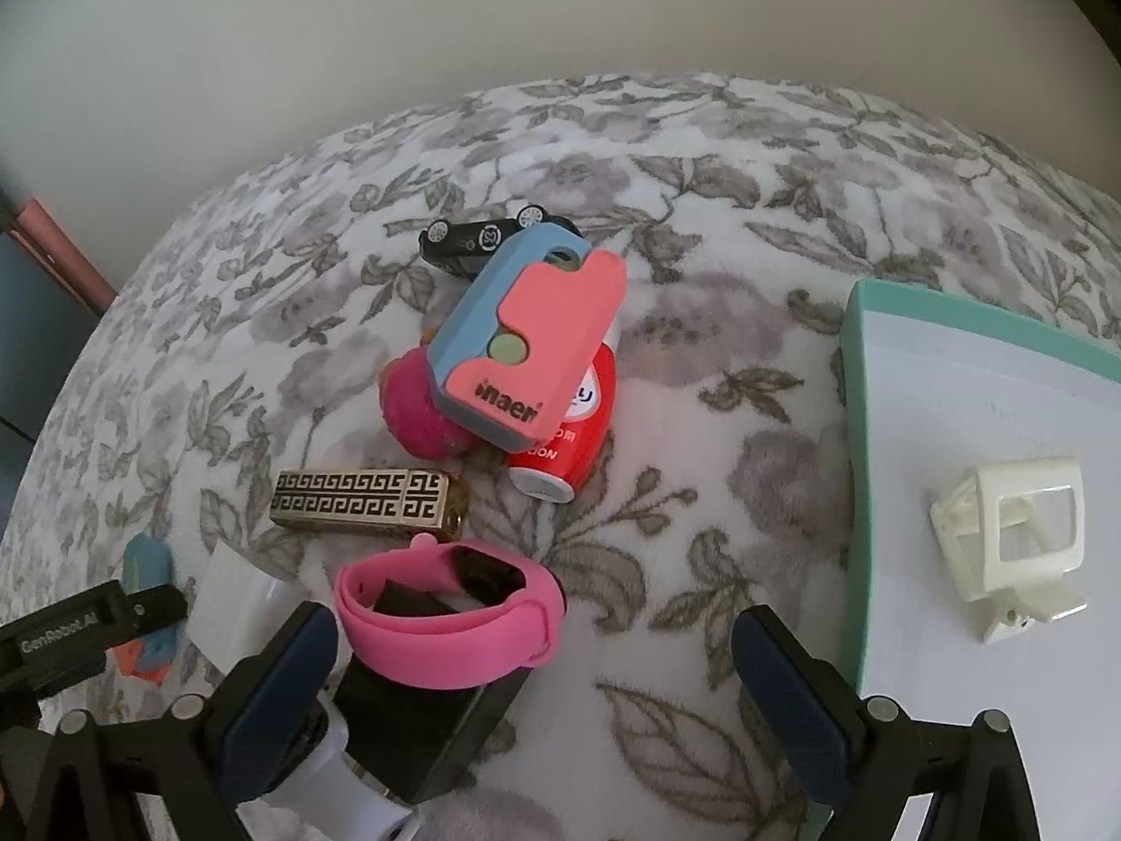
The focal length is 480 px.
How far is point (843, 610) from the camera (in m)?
0.110
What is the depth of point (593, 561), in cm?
13.9
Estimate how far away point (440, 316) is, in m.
0.205
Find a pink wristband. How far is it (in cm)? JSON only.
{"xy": [476, 646], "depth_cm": 9.6}
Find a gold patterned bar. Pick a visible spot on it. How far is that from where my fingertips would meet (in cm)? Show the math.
Where the fingertips would meet: pixel (534, 598), depth ≈ 12.9 cm
Gold patterned bar: pixel (395, 502), depth ≈ 15.0 cm
Ahead = object depth - fingertip depth = 15.0 - 12.9 = 2.1 cm
Right of the fingertips ≈ -4.5 cm
Down from the fingertips ≈ -2.5 cm
Distance = √(ahead² + right² + down²) = √(2.1² + (-4.5)² + (-2.5)²) = 5.6 cm
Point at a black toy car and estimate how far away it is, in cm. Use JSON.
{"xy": [454, 248], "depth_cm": 18.4}
